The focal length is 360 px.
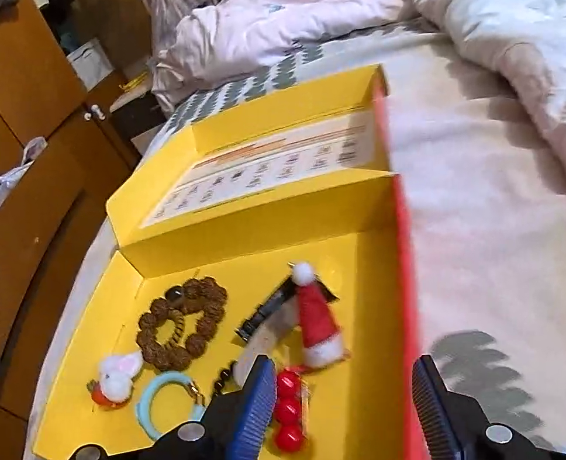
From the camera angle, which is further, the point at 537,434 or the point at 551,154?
the point at 551,154

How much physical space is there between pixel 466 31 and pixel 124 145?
62.09 inches

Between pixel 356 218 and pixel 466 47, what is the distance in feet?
1.237

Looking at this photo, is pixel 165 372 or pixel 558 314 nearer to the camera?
pixel 558 314

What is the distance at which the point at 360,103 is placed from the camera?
491 millimetres

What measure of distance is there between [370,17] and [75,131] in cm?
126.7

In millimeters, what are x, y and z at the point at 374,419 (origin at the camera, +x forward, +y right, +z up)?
(191, 52, -113)

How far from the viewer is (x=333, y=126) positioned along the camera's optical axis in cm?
43.8

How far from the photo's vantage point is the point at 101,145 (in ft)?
4.957

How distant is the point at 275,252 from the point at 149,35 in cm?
166.7

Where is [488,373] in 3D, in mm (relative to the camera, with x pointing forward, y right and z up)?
(183, 124, -86)

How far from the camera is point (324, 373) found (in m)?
0.229

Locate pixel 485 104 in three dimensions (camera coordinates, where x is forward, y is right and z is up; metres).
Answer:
(0.363, 0.230, 0.156)

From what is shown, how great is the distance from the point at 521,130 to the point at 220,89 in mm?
683

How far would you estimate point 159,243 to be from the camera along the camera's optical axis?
0.386 m

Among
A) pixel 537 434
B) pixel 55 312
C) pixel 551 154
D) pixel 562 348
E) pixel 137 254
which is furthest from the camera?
pixel 55 312

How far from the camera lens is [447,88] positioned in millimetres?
447

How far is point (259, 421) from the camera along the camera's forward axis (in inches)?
3.50

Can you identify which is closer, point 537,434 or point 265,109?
point 537,434

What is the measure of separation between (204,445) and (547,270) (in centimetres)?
25.9

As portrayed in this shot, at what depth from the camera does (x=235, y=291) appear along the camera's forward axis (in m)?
0.335

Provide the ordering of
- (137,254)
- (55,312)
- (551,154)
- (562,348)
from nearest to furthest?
1. (562,348)
2. (551,154)
3. (137,254)
4. (55,312)

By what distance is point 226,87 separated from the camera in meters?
0.816
